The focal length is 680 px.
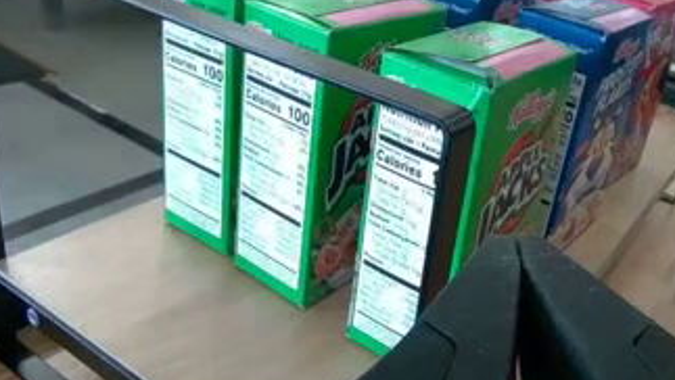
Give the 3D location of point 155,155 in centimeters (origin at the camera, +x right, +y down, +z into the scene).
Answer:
(-58.3, -11.8, 236.7)

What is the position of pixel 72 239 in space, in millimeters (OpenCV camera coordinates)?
(-113, 21, 322)

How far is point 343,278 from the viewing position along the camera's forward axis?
299mm

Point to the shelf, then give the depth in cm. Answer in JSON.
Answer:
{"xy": [101, 262], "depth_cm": 30.9}

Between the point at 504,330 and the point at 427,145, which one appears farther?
the point at 427,145

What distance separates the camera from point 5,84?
2.780m

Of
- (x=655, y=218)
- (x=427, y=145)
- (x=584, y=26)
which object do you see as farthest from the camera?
(x=655, y=218)

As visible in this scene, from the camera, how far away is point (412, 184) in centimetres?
21.8

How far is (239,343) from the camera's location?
0.269 metres

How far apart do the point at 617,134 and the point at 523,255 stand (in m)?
0.274

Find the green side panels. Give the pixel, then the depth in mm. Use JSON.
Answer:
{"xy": [268, 147], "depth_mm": 267}

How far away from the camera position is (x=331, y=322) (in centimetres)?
28.2

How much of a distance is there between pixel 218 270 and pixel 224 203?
0.031m

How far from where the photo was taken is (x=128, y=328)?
0.273m

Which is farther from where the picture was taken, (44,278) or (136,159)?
(136,159)

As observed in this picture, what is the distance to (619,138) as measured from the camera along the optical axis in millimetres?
347

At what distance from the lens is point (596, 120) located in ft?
0.981

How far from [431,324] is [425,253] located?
15.0cm

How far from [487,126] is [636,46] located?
0.499ft
